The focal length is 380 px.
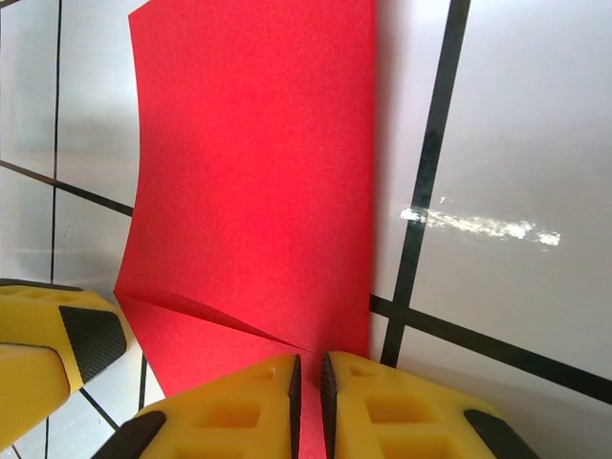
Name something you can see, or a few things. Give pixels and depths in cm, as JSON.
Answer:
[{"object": "red paper", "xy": [249, 172], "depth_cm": 10.7}]

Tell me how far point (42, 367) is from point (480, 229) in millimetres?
110

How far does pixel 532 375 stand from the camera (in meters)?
0.07

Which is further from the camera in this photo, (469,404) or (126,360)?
(126,360)

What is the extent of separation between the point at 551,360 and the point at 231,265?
0.08m

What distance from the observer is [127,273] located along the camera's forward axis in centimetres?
15.4

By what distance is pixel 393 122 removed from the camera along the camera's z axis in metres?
0.08

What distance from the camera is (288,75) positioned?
0.314 ft

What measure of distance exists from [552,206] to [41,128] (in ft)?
0.80

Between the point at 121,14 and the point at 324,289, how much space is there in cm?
14.0

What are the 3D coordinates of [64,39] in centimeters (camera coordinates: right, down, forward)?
(-11.9, -9.5, 18.4)

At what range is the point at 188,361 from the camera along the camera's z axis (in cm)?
12.9

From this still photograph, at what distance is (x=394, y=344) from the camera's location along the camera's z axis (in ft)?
0.28

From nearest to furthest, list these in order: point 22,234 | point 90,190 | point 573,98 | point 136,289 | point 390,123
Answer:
point 573,98
point 390,123
point 136,289
point 90,190
point 22,234

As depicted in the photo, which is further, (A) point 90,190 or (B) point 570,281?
(A) point 90,190

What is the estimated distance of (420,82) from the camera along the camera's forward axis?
7.8 cm

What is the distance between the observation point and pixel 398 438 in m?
0.06

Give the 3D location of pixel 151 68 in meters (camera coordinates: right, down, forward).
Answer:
(-0.056, -0.060, 0.136)
